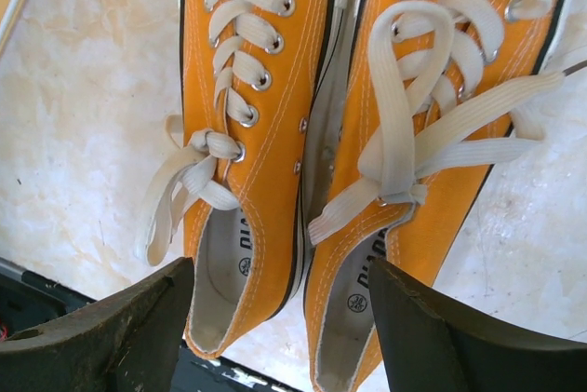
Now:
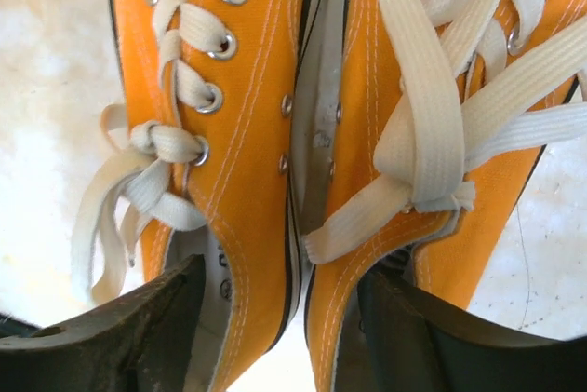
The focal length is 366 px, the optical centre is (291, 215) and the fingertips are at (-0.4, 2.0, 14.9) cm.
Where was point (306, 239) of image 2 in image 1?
[309, 225]
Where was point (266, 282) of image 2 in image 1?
[277, 253]
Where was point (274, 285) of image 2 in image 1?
[283, 257]
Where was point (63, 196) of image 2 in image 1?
[117, 185]
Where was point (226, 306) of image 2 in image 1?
[243, 278]
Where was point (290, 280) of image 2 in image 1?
[295, 260]
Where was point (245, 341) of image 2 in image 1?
[257, 298]
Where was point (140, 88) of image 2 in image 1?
[197, 105]
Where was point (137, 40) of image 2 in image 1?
[198, 70]
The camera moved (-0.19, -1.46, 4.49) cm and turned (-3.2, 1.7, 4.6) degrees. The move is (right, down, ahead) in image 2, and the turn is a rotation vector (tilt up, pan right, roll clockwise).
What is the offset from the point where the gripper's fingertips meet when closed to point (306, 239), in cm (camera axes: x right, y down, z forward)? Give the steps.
Match in image 1: (309, 225)
Lens distortion: small
Corrected for the turn = (309, 225) rotated by (3.2, -1.7, -4.6) degrees = (298, 204)
Disparity in y = 204 - 239 = -35 px
Pixels from centre = 204 - 215 = -11 px
Depth = (focal length · move down - pixels from centre · move ahead) / disparity = (366 · (-1.46) - (-11) · 4.49) / (-35) = (-534.36 - (-49.39)) / (-35) = -484.97 / (-35) = 13.9 cm
Right of the camera = (x - centre x) · depth / focal length = (306 - 291) · 13.9 / 366 = 0.6 cm
Down from the camera = (y - centre y) · depth / focal length = (239 - 215) · 13.9 / 366 = 0.9 cm
Offset = (right, down, depth) - fingertips = (0.6, 0.9, 13.9) - (-0.4, 2.0, 14.9) = (1.0, -1.1, -1.0) cm
Is that point where the fingertips would close? maybe
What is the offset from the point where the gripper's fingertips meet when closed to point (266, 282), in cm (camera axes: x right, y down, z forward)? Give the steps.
Match in image 1: (277, 253)
Lens distortion: small
Corrected for the turn = (277, 253) rotated by (3.2, -1.7, -4.6) degrees = (268, 234)
Disparity in y = 234 - 282 = -48 px
Pixels from centre = 234 - 215 = 19 px
Depth = (focal length · move down - pixels from centre · move ahead) / disparity = (366 · (-1.46) - 19 · 4.49) / (-48) = (-534.36 - 85.31) / (-48) = -619.67 / (-48) = 12.9 cm
Right of the camera = (x - centre x) · depth / focal length = (266 - 291) · 12.9 / 366 = -0.9 cm
Down from the camera = (y - centre y) · depth / focal length = (282 - 215) · 12.9 / 366 = 2.4 cm
Offset = (right, down, depth) - fingertips = (-0.9, 2.4, 12.9) - (-0.4, 2.0, 14.9) = (-0.5, 0.4, -2.0) cm
Is that point where the fingertips would close? maybe
